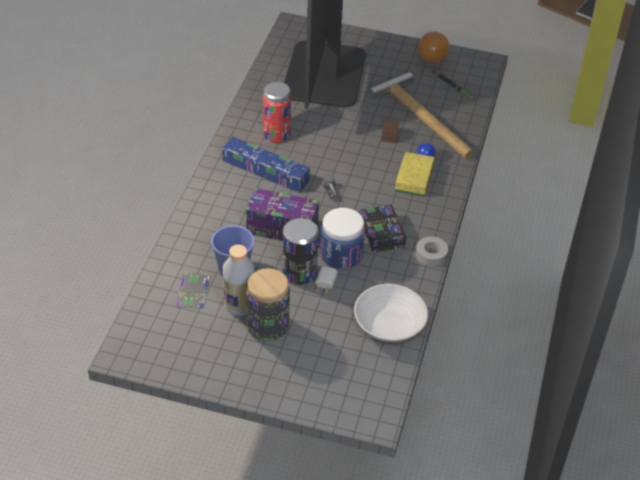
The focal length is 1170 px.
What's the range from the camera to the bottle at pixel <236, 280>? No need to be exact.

approximately 2.1 m

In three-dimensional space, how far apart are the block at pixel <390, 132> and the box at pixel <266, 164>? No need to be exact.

approximately 0.3 m

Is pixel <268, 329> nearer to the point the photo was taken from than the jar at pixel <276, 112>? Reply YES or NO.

YES

